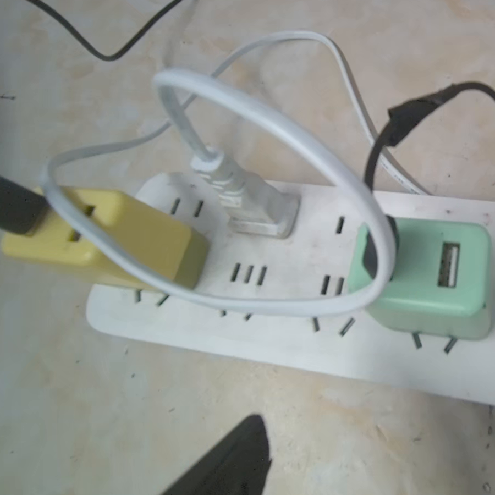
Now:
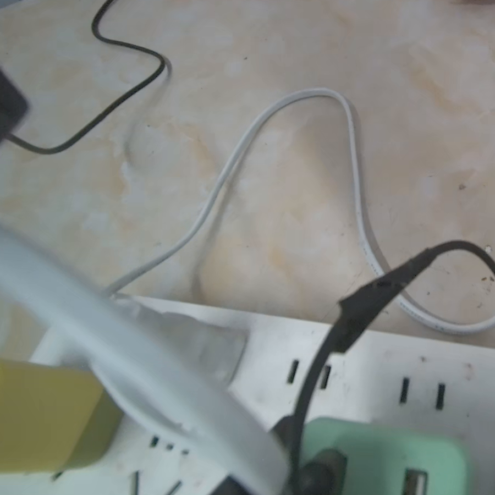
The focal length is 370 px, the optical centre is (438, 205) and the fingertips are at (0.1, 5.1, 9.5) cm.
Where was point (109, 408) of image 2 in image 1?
[197, 248]
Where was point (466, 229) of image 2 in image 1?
[481, 122]
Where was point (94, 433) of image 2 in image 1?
[190, 263]
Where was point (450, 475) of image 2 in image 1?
[477, 249]
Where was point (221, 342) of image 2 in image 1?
[281, 199]
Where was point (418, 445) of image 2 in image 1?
[451, 228]
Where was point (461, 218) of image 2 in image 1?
[477, 112]
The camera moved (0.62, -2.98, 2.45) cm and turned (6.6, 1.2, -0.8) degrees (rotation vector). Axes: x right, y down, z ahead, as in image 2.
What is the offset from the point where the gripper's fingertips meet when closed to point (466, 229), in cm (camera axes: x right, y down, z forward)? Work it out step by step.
In image 1: (481, 122)
Lens distortion: small, but non-square pixels can throw off triangulation
Depth by eye ~ 18.1 cm
Right of the camera = (x - centre x) * depth / focal length = (466 - 438) * 18.1 / 370 = 1.4 cm
Down from the camera = (y - centre y) * depth / focal length = (229 - 205) * 18.1 / 370 = 1.2 cm
Offset = (right, down, depth) - fingertips = (1.4, 1.2, 18.1) - (0.1, 5.1, 9.5) = (1.3, -3.9, 8.6) cm
Between the fingers? no
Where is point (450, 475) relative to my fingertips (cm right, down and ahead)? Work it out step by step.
In image 1: (477, 249)
Lens distortion: small, but non-square pixels can throw off triangulation
Depth by eye ~ 8.0 cm
Right of the camera ~ 0.3 cm
Down from the camera ~ 5.4 cm
Offset = (right, down, depth) - fingertips = (0.3, 5.4, 8.0) - (0.1, 5.1, 9.5) = (0.2, 0.3, -1.5) cm
Between the fingers? yes
